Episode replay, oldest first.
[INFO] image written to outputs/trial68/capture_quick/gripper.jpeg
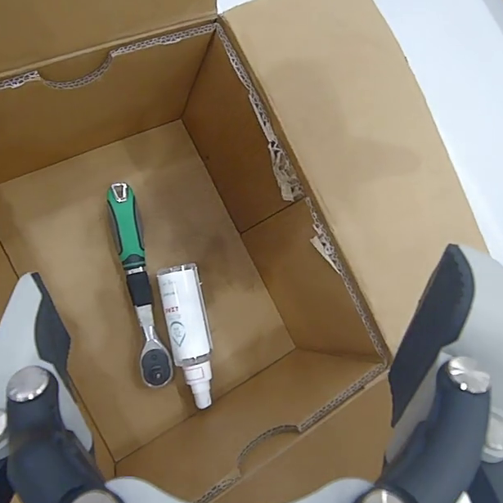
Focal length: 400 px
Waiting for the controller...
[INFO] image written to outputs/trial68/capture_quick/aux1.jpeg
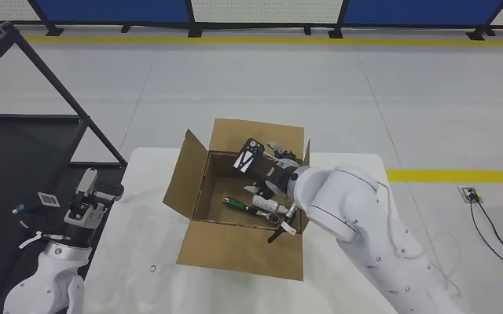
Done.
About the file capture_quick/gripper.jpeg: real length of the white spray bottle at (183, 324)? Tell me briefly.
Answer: 5 inches or so.
